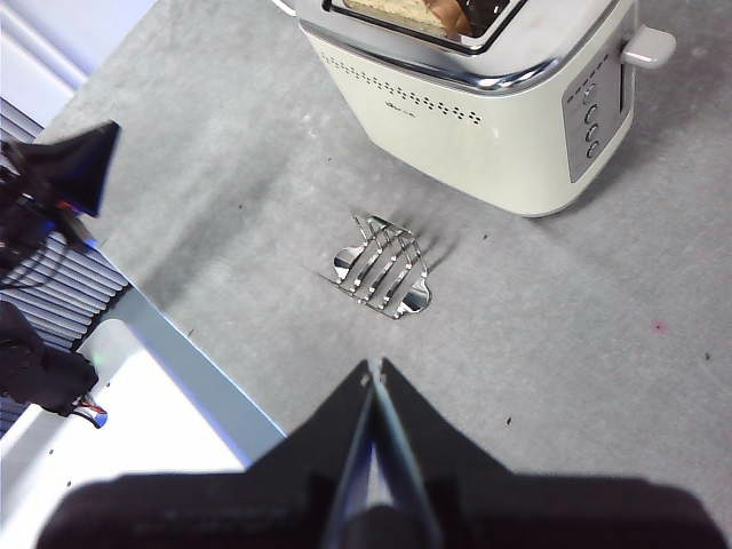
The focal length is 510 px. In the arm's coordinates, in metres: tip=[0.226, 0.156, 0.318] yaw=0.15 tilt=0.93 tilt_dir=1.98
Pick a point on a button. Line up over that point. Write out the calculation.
Button: pixel (590, 117)
Going straight down, the gripper lands at: (509, 512)
Offset right in the picture ≈ 0.098 m
Offset up in the picture ≈ 0.242 m
Picture right, in the arm's axes = (cos(yaw), sin(yaw)) = (cos(0.15), sin(0.15)) = (0.989, 0.149)
Picture up, in the arm's axes = (-sin(yaw), cos(yaw)) = (-0.149, 0.989)
Move = offset right × picture right + offset up × picture up = 0.098 × (0.989, 0.149) + 0.242 × (-0.149, 0.989) = (0.061, 0.254) m
Goal = tip + move = (0.226, 0.156) + (0.061, 0.254) = (0.287, 0.410) m
Length of the move = √(0.061² + 0.254²) = 0.261 m
Already lined up (within 0.02 m)? 0.261 ≥ 0.02, so no
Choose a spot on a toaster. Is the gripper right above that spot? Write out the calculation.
Toaster: pixel (509, 109)
Going straight down, the gripper lands at: (509, 512)
Offset right in the picture ≈ 0.044 m
Offset up in the picture ≈ 0.216 m
Picture right, in the arm's axes = (cos(yaw), sin(yaw)) = (cos(0.15), sin(0.15)) = (0.989, 0.149)
Picture up, in the arm's axes = (-sin(yaw), cos(yaw)) = (-0.149, 0.989)
Move = offset right × picture right + offset up × picture up = 0.044 × (0.989, 0.149) + 0.216 × (-0.149, 0.989) = (0.011, 0.220) m
Goal = tip + move = (0.226, 0.156) + (0.011, 0.220) = (0.237, 0.376) m
Length of the move = √(0.011² + 0.220²) = 0.220 m
Lined up (within 0.02 m)? 0.220 ≥ 0.02, so no
